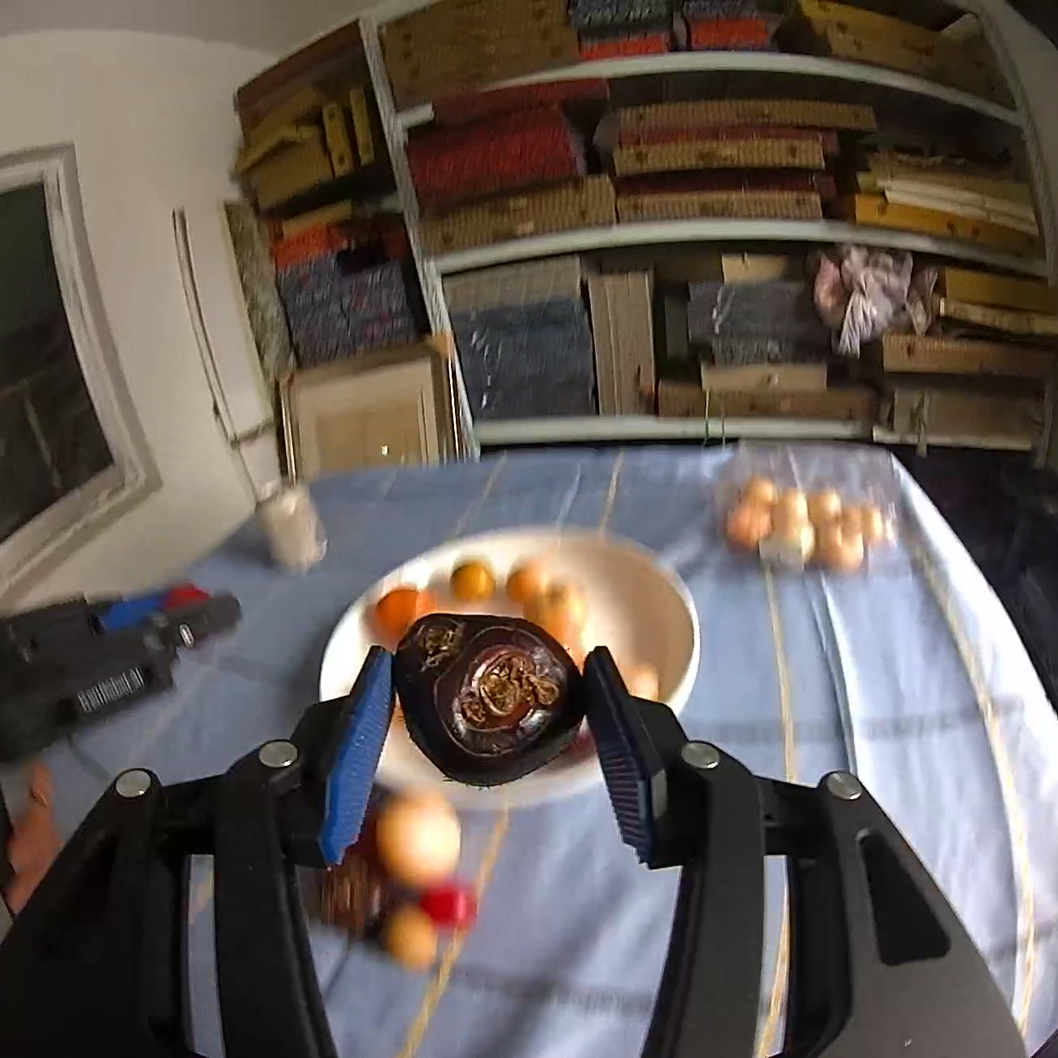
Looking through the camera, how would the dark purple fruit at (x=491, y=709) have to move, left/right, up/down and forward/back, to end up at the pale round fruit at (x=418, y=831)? Left by 34mm, then down by 102mm, then forward by 98mm.
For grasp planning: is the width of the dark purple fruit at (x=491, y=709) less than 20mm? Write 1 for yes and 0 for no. 0
